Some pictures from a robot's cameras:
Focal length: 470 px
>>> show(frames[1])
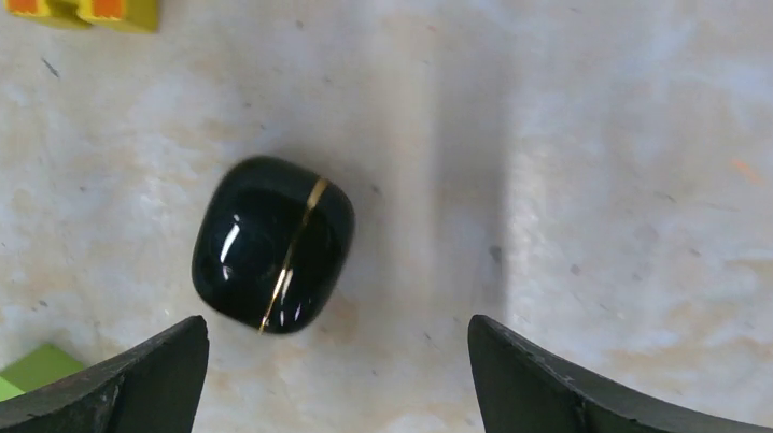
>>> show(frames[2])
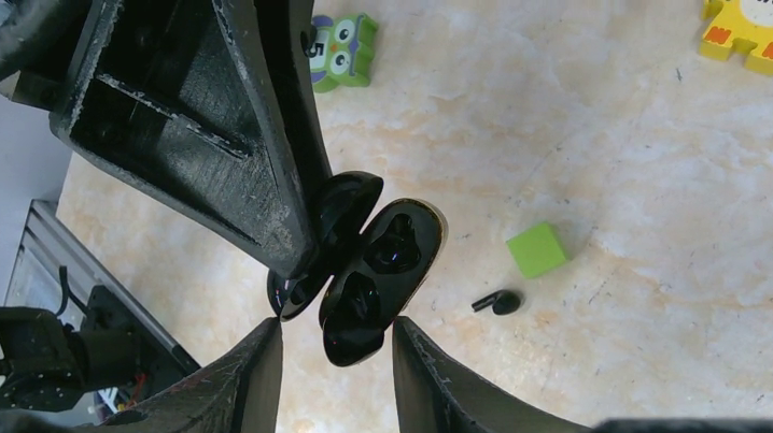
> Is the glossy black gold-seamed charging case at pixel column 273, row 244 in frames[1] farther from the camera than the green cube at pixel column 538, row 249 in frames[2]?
nope
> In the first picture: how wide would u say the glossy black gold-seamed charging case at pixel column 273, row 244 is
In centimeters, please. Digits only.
4.3
